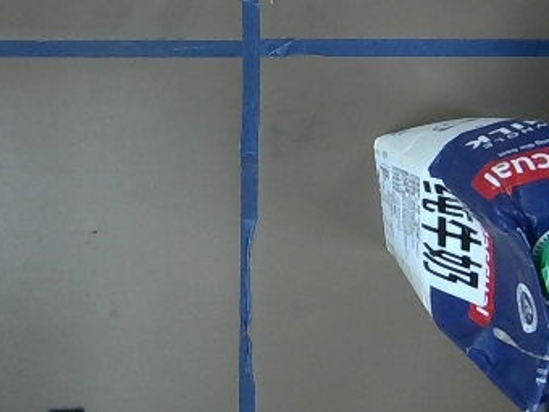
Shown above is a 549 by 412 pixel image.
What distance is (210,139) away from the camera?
1.441ft

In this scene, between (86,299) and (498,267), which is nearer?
(498,267)

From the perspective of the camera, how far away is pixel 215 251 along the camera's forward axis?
45.6 cm

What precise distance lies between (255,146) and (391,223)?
0.296 ft

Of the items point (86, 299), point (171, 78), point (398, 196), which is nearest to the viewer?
point (398, 196)

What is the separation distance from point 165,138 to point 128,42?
2.32 inches

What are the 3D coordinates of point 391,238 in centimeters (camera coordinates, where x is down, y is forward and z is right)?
(1.8, 42.9, 6.6)

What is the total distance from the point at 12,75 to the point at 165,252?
5.41 inches

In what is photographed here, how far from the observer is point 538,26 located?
430 mm

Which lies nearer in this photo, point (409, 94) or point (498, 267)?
point (498, 267)

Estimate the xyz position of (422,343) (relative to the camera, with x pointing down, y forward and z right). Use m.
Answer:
(0.085, 0.476, 0.091)

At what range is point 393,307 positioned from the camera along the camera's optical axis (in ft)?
1.540

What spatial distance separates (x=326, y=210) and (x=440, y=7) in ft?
0.444

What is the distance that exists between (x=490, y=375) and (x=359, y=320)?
6.98 inches

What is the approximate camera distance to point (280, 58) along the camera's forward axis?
429 millimetres

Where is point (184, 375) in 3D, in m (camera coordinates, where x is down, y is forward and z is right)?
(0.105, 0.476, -0.056)

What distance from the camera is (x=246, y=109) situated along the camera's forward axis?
1.429 feet

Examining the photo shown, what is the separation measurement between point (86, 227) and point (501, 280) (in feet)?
0.835

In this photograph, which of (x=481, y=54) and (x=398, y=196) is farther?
(x=481, y=54)

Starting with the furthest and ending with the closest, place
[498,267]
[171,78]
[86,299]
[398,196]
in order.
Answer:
[86,299], [171,78], [398,196], [498,267]

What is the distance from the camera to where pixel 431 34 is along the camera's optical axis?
1.407ft

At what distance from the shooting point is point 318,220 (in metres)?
0.454

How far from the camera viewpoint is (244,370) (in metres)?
0.476
